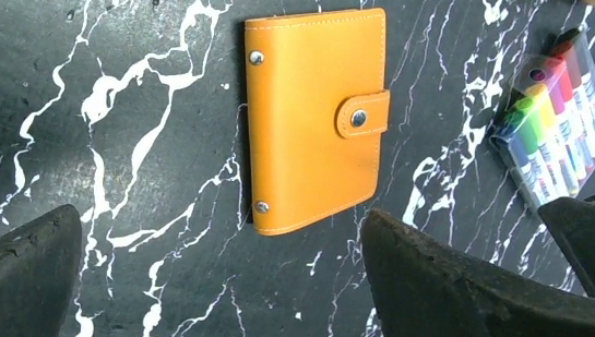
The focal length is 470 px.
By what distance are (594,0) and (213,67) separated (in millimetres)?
292

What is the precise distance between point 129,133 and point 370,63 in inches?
4.93

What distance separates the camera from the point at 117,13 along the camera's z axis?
0.173 metres

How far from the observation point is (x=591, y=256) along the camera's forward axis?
0.656 feet

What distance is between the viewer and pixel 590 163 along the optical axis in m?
0.440

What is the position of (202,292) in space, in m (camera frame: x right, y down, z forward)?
(-0.049, 0.064, 0.239)

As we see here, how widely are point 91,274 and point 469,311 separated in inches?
6.45

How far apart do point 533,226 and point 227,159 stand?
0.327 metres

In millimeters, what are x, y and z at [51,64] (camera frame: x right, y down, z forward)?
(-91, -39, 163)

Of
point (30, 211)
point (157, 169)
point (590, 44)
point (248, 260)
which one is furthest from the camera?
point (590, 44)

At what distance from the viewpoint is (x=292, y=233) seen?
0.266m

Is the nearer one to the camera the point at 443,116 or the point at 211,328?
the point at 211,328

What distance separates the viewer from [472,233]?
38.4 cm

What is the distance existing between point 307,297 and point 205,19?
0.174 meters

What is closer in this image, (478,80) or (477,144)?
(478,80)

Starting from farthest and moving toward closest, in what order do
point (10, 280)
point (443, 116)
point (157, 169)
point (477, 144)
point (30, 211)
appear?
point (477, 144), point (443, 116), point (157, 169), point (30, 211), point (10, 280)

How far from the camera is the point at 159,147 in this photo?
0.658ft

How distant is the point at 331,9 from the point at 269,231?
11.5 cm

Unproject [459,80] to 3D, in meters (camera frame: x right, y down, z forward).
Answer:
(0.101, -0.057, 0.316)

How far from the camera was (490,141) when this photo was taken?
35.9 centimetres

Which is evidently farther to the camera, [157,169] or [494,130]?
[494,130]

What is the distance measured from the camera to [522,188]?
15.63 inches

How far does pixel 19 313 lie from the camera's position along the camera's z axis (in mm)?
96
